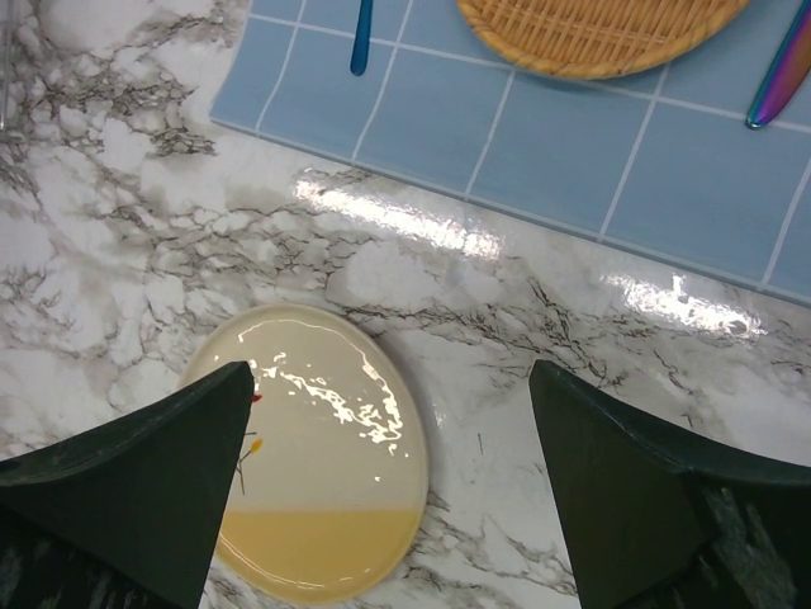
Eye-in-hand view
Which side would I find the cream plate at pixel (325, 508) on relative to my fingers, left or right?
Left

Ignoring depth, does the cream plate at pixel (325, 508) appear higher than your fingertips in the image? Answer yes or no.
No

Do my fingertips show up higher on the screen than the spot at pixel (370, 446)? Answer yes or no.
Yes

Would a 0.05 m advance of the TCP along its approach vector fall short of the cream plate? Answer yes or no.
No

